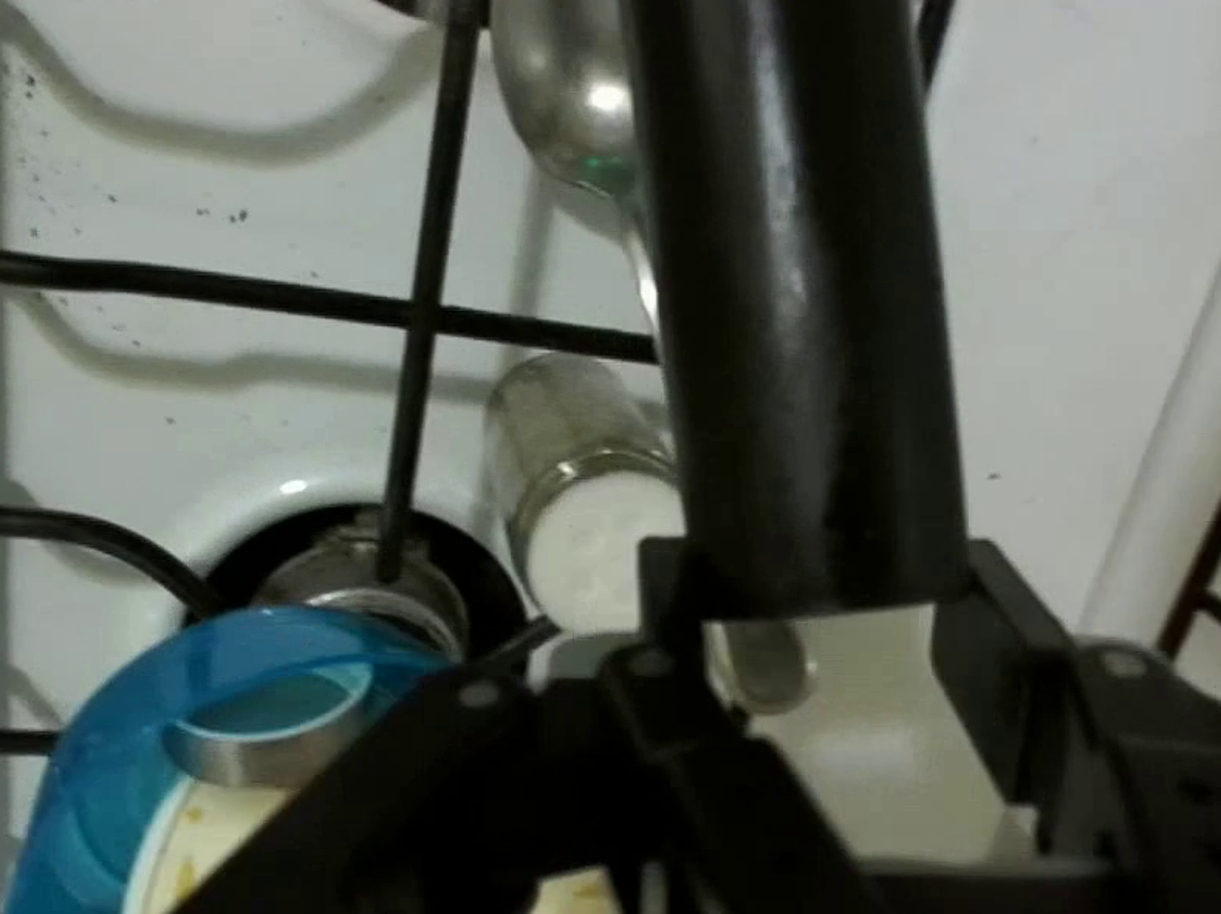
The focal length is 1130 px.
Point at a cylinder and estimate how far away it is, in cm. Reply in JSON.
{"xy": [765, 13], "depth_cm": 13.5}
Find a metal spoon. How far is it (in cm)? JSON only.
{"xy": [553, 16], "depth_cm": 25.9}
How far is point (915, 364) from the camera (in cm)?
14.3
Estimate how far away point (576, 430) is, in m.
0.260
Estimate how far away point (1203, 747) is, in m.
0.103
